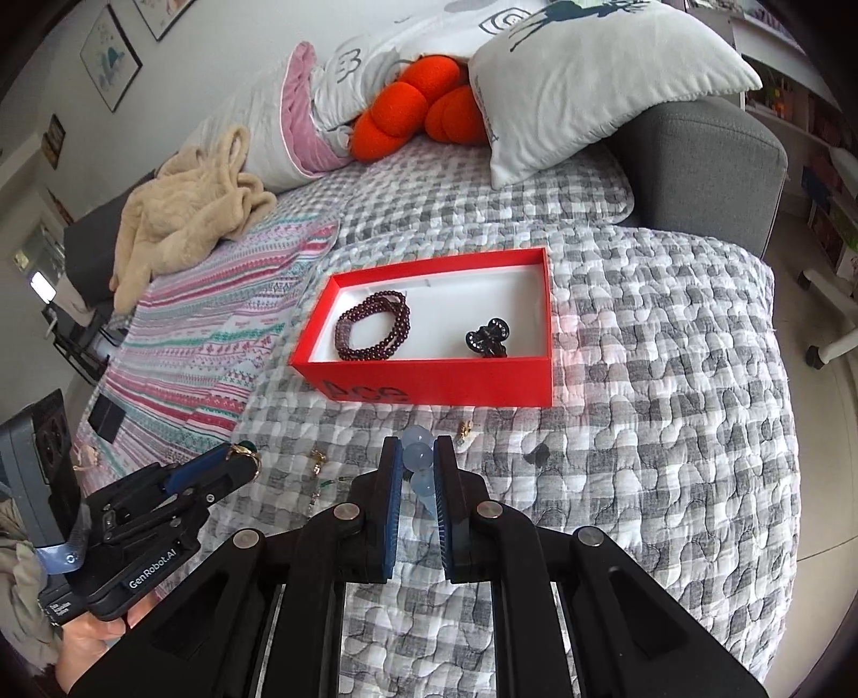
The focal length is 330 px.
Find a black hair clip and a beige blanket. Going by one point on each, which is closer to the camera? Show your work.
Black hair clip: pixel (487, 340), depth ≈ 18.6 cm
Beige blanket: pixel (201, 200), depth ≈ 72.2 cm
Comparison: 18.6 < 72.2
Closer to the camera: black hair clip
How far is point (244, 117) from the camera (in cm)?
70.3
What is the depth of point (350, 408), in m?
0.26
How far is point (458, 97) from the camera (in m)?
0.47
